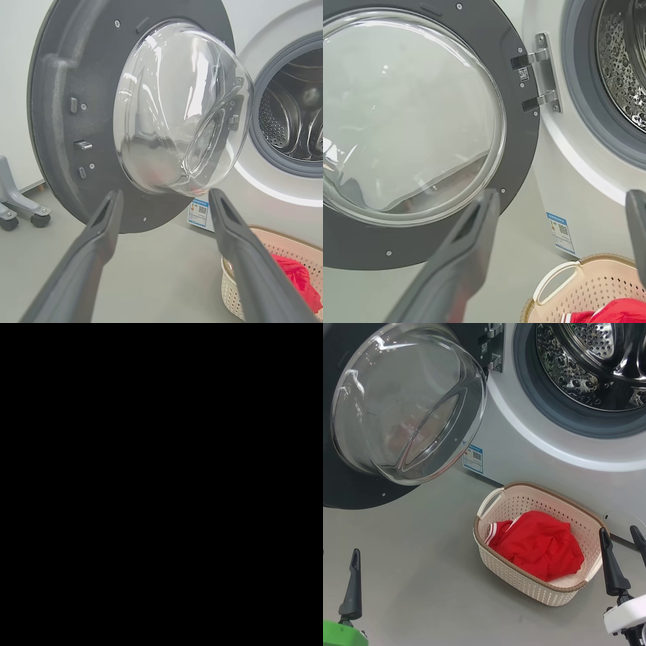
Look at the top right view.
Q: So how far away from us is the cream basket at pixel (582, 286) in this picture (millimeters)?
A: 590mm
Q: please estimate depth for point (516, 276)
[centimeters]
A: 84.0cm
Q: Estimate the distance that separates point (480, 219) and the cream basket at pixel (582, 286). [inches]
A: 22.6in
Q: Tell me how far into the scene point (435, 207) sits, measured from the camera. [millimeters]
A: 534mm
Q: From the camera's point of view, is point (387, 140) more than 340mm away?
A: yes
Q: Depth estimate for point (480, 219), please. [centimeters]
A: 9.7cm
